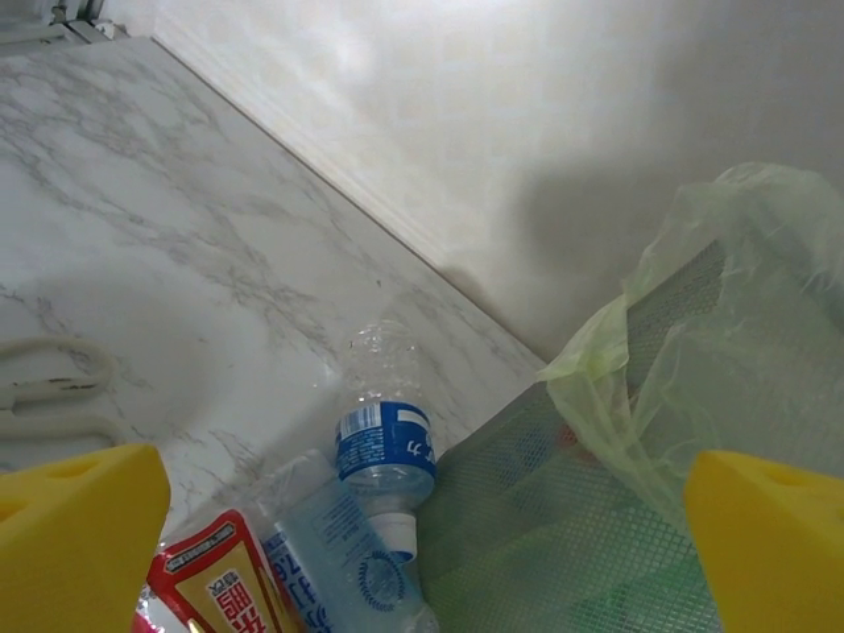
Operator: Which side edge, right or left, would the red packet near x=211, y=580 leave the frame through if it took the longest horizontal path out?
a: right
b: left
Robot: a
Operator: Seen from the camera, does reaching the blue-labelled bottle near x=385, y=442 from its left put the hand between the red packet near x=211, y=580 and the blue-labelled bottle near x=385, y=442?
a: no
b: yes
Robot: b
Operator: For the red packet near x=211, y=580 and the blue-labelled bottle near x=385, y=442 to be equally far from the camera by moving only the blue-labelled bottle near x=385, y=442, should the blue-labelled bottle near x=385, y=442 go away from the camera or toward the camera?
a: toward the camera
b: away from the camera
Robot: a
